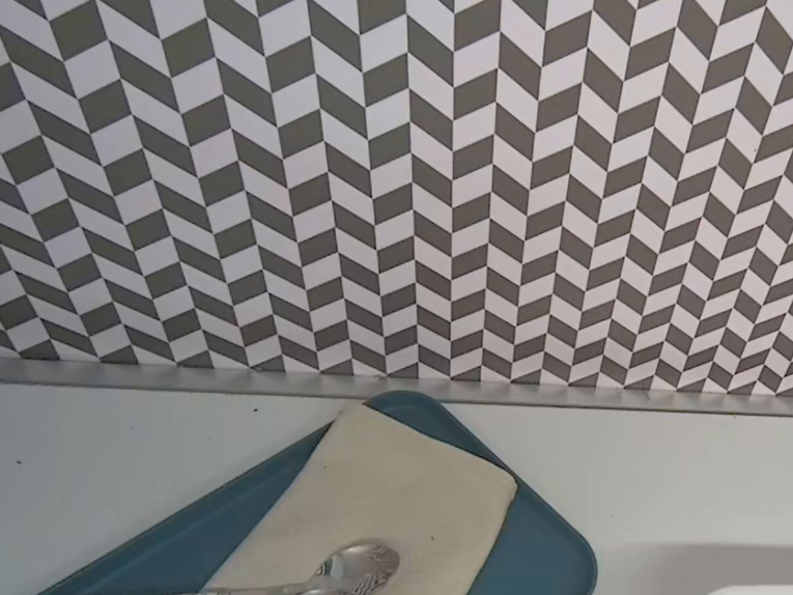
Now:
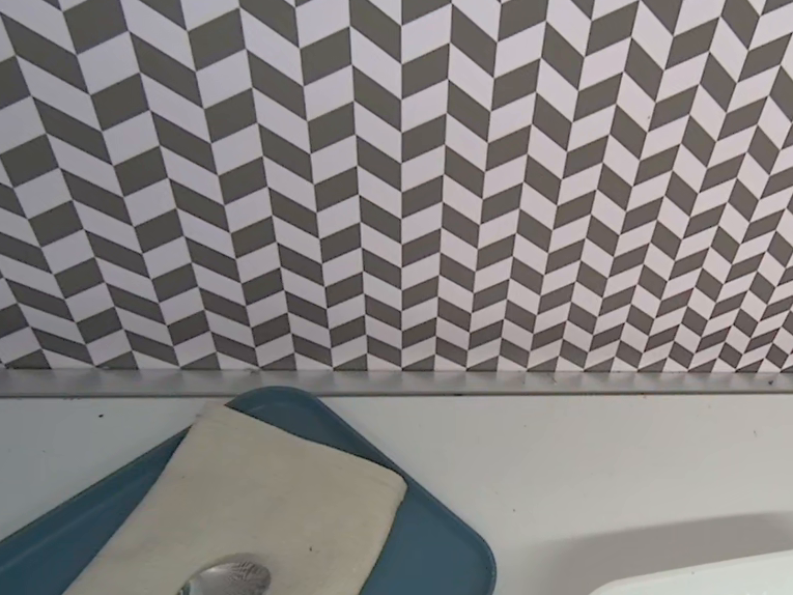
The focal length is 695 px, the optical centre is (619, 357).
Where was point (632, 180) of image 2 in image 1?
[735, 209]
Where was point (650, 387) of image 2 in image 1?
[739, 408]
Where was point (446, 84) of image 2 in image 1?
[574, 119]
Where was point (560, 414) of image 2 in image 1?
[655, 429]
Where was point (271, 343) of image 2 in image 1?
[399, 352]
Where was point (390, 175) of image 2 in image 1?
[517, 201]
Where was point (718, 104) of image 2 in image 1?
out of view
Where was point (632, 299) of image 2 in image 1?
[728, 322]
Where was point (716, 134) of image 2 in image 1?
out of view
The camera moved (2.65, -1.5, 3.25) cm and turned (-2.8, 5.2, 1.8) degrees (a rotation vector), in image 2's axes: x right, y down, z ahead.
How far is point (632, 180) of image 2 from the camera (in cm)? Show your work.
Match in image 1: (735, 209)
Lens distortion: small, but non-square pixels can throw off triangulation
Estimated depth ≈ 47.5 cm
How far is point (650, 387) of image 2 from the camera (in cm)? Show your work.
Match in image 1: (739, 408)
Lens distortion: small
Without the rotation = (739, 408) rotated by (2.8, -5.2, -1.8) degrees = (676, 371)
Parallax in x = 676 − 650 = 26 px
Pixels from centre = 676 − 619 = 57 px
Depth = (focal length × move right − pixels from centre × move ahead) ÷ parallax = (695 × 2.65 − 57 × 3.25) ÷ 26 = (1841.75 − 185.25) ÷ 26 = 1656.5 ÷ 26 = 63.7 cm
